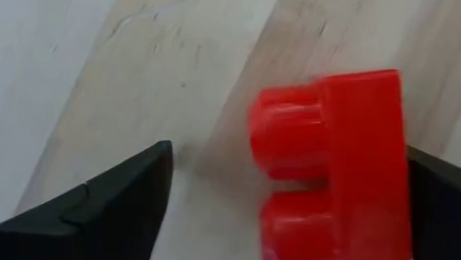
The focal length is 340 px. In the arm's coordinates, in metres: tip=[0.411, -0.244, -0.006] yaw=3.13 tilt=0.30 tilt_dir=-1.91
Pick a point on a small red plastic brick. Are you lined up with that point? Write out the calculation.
Small red plastic brick: pixel (338, 176)
Going straight down, the gripper lands at: (278, 153)
Gap right in the image ≈ 0.009 m
Gap up in the image ≈ 0.000 m
Image right, in the arm's axes = (cos(yaw), sin(yaw)) = (cos(3.13), sin(3.13)) = (-1.000, 0.012)
Image up, in the arm's axes = (-sin(yaw), cos(yaw)) = (-0.012, -1.000)
Move = gap right × image right + gap up × image up = 0.009 × (-1.000, 0.012) + 0.000 × (-0.012, -1.000) = (-0.009, 0.000) m
Target = tip + move = (0.411, -0.244) + (-0.009, 0.000) = (0.402, -0.244) m
Length of the move = √((-0.009)² + 0.000²) = 0.009 m
Lined up (within 0.02 m)? 0.009 < 0.02, so yes
